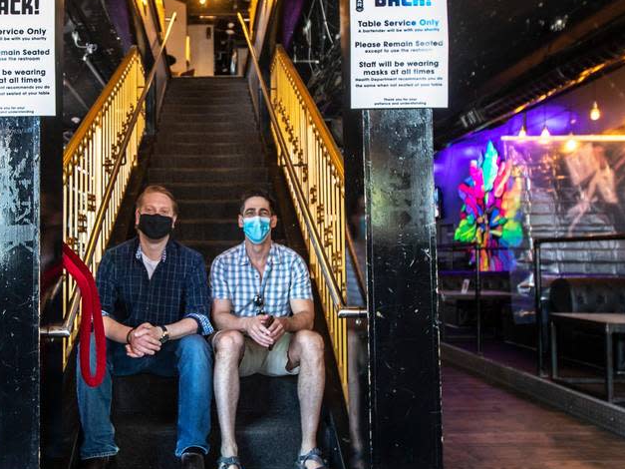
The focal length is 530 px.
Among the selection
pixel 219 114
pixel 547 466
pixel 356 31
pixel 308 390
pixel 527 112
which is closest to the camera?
pixel 356 31

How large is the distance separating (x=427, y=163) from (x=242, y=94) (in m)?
6.04

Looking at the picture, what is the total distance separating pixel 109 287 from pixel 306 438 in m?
1.12

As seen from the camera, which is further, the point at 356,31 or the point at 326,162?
the point at 326,162

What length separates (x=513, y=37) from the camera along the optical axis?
7962 mm

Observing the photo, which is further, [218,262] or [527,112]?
[527,112]

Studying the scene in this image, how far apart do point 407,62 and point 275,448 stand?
166 cm

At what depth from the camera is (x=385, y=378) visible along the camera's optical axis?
1.80 meters

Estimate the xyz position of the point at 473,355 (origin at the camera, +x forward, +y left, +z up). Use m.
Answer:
(5.77, -1.65, -1.29)

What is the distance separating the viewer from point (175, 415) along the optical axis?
2393 millimetres

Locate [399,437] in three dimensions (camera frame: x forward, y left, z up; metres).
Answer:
(1.79, -0.28, -0.68)

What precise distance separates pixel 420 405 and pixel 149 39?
689 centimetres

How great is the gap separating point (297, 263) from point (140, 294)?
77 centimetres

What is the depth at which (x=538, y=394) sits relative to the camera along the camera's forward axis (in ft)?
14.7

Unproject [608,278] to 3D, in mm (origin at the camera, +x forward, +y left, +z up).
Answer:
(5463, -2762, -445)

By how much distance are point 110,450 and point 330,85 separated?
5.57 m

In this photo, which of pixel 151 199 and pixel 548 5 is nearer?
pixel 151 199

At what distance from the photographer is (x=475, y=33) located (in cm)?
763

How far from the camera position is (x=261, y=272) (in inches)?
101

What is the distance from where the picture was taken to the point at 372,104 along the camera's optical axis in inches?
73.4

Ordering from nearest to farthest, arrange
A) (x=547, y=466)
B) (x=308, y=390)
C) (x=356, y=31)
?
(x=356, y=31) < (x=308, y=390) < (x=547, y=466)

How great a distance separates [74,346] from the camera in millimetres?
2340

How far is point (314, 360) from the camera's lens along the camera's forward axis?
88.9 inches
